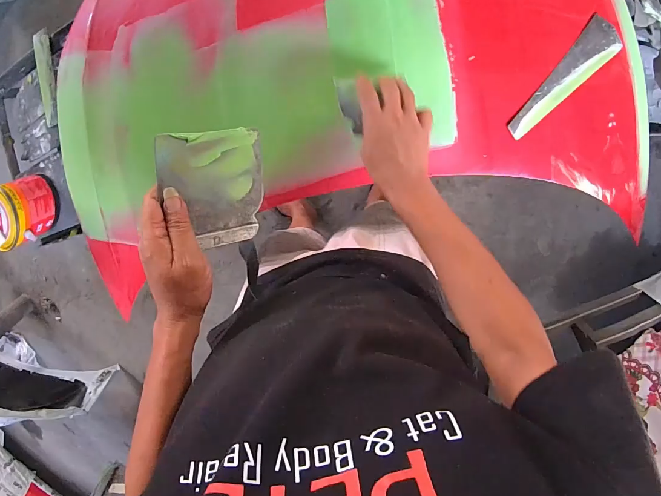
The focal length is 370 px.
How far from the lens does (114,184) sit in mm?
634

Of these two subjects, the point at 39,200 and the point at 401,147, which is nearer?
the point at 401,147

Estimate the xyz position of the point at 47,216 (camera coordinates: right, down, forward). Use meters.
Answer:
(-0.663, -0.086, 0.689)

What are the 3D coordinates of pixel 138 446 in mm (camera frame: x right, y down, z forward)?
(-204, 209, 318)

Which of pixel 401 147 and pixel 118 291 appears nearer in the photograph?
pixel 401 147

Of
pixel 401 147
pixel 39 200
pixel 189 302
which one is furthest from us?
pixel 39 200

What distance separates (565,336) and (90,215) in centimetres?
146.2

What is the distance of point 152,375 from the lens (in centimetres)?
33.6

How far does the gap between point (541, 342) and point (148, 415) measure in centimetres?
43.2

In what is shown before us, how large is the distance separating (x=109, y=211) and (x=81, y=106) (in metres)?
0.227

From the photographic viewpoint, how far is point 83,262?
162.6 centimetres

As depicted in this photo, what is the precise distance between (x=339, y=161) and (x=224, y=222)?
0.254 meters

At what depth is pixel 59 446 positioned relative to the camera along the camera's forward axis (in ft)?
6.685

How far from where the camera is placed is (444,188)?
138.3cm

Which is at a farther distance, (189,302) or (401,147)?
(401,147)

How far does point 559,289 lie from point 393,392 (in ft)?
5.178

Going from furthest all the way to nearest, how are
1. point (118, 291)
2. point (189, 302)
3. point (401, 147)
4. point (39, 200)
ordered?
1. point (118, 291)
2. point (39, 200)
3. point (401, 147)
4. point (189, 302)

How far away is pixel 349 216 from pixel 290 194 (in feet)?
2.806

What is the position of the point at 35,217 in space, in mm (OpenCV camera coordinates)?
(-650, -80, 633)

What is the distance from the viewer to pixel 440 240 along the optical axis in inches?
16.68

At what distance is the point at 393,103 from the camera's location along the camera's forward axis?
1.469 feet

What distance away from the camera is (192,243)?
33.3cm

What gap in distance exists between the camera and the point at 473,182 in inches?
53.62
